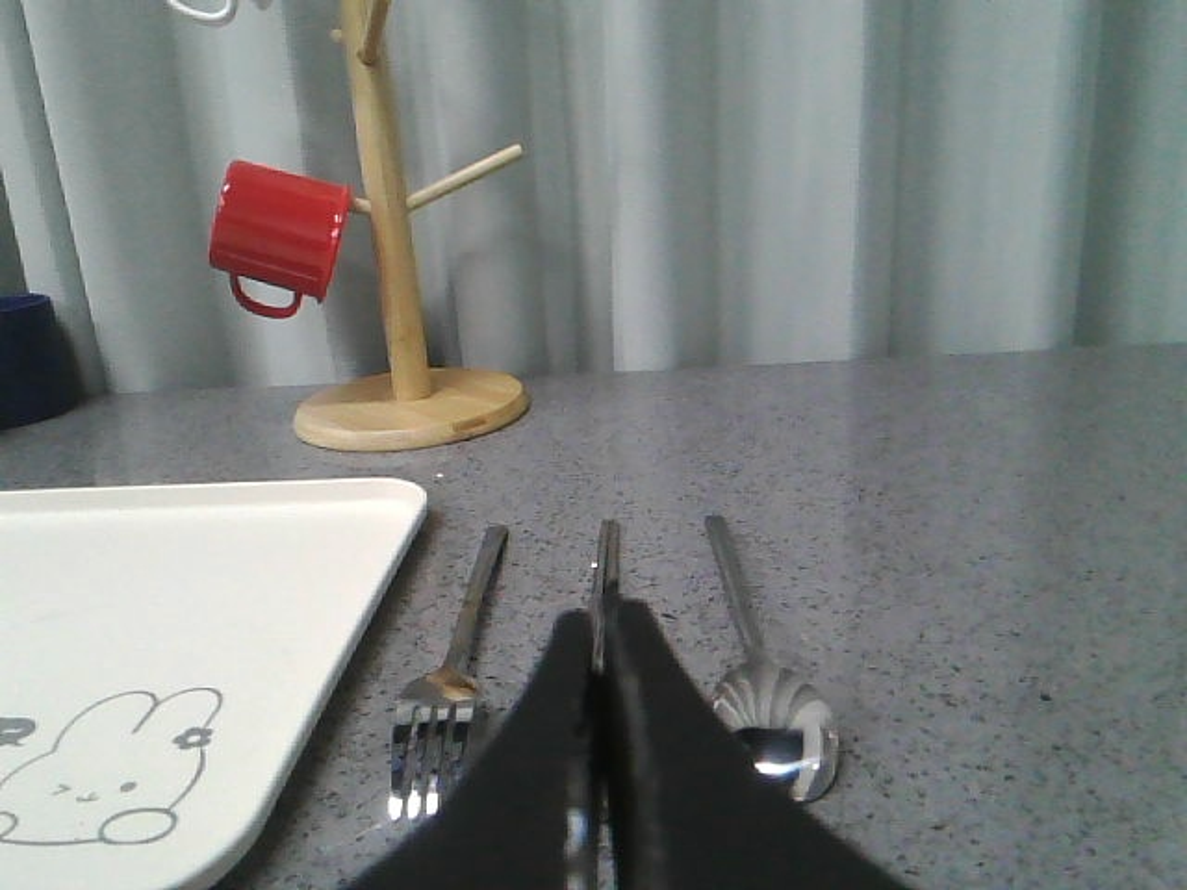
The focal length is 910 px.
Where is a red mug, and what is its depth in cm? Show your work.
Pixel: (279, 221)
Endpoints: (213, 228), (335, 258)
Span in pixels = √((335 − 213)² + (258 − 228)²) = 126 px
Real span ≈ 6.7 cm
Distance = focal length × real span ÷ span in pixels = 910 × 6.7 ÷ 126 = 48.4 cm
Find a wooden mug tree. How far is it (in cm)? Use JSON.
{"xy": [414, 406], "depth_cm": 57.6}
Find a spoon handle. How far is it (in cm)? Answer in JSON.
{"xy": [714, 527], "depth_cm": 41.2}
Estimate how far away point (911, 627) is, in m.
0.33
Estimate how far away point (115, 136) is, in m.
0.65
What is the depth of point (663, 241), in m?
0.65
